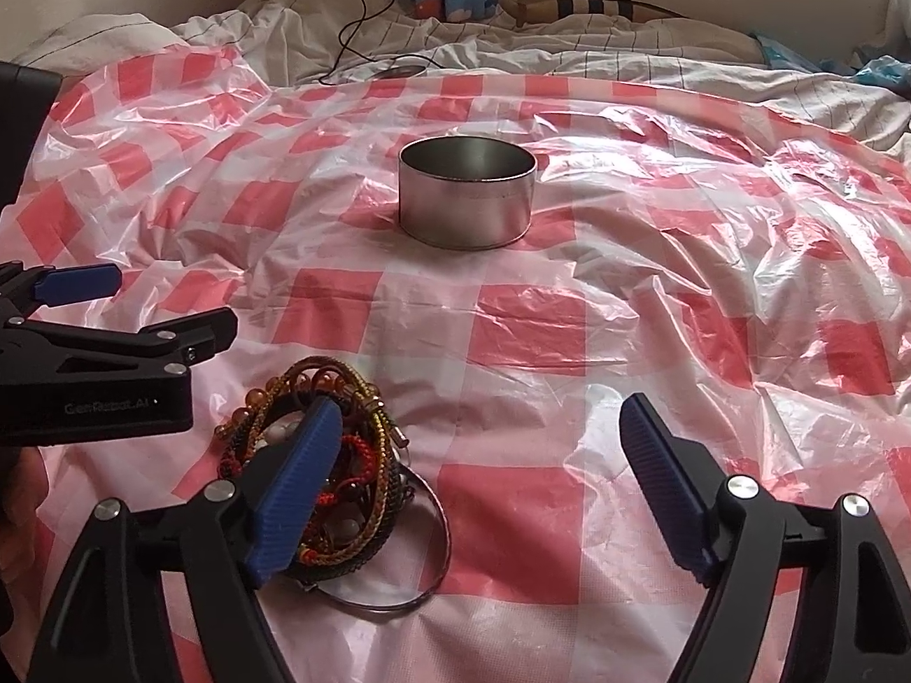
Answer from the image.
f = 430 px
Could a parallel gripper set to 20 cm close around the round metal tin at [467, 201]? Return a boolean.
true

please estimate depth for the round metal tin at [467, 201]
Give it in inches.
Its depth is about 10.6 in.

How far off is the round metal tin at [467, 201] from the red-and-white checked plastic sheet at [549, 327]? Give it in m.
My estimate is 0.100 m.

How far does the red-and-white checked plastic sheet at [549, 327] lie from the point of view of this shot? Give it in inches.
About 8.6 in.

